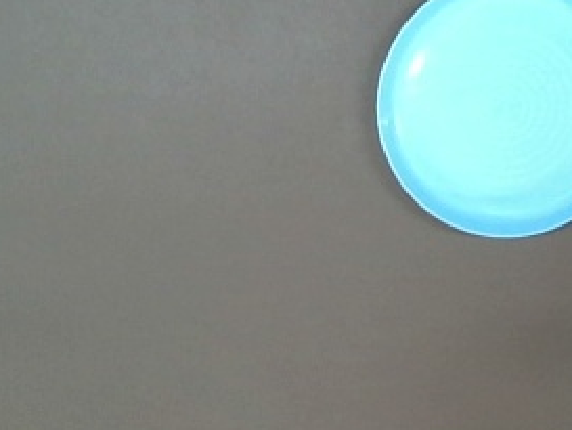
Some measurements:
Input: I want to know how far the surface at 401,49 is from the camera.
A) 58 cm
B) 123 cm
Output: A)
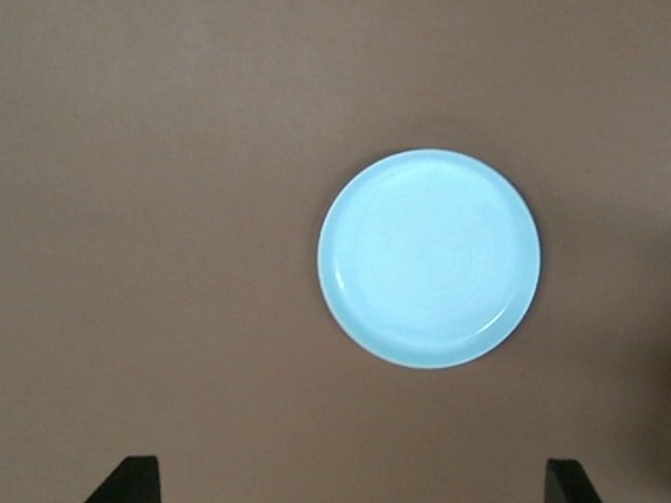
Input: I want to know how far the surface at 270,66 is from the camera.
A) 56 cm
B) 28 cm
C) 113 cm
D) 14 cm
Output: A)
